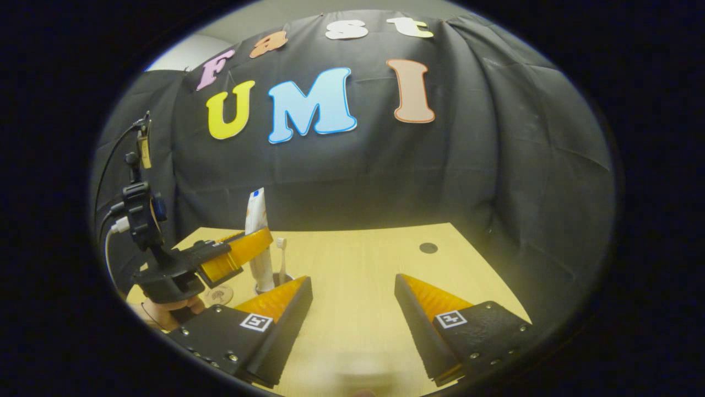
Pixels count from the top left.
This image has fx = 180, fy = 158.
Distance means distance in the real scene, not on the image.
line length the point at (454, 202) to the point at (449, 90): 46.4 cm.
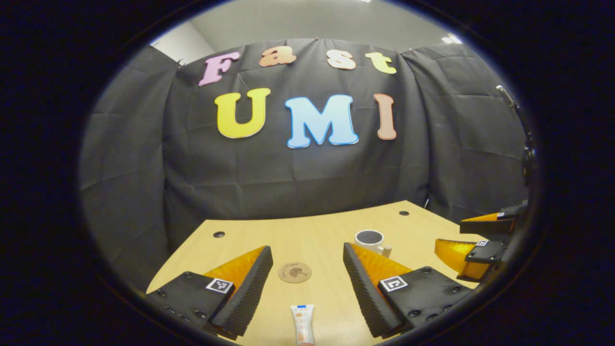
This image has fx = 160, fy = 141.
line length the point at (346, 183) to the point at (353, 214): 24.7 cm.
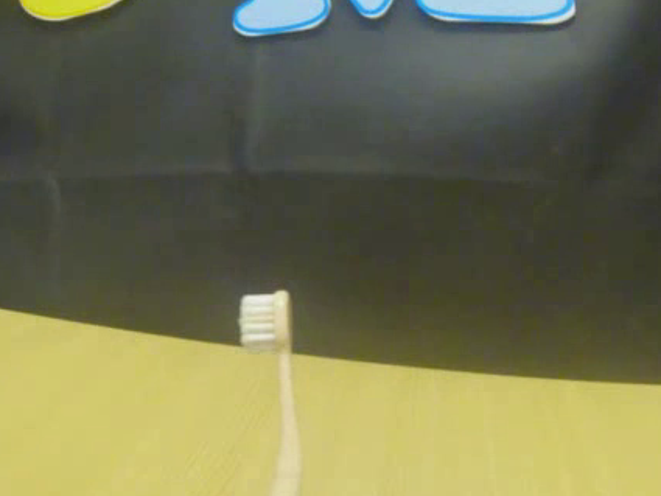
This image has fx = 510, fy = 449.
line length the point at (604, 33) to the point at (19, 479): 64.5 cm.
